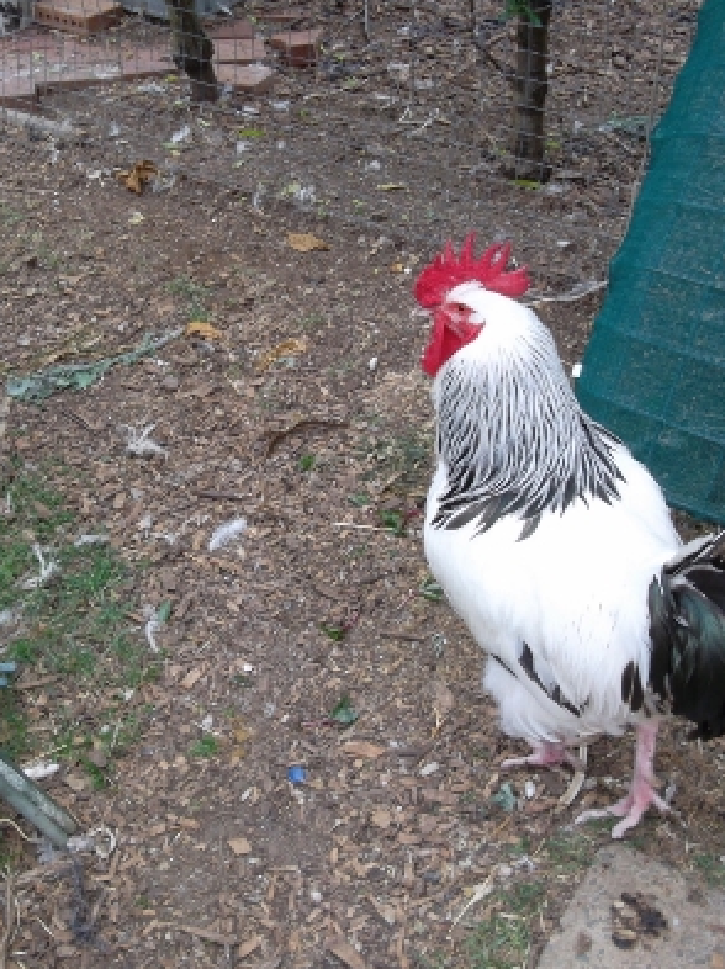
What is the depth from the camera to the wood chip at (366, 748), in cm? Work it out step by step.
Opposite edges: (342, 746), (384, 752)
Physical span across the view: about 4.6 cm
Apparent span = sqrt((384 - 342)^2 + (752 - 746)^2) = 42 px
Focal length: about 1150 px
Depth = focal length * physical span / apparent span = 1150 * 4.6 / 42 = 126.0 cm
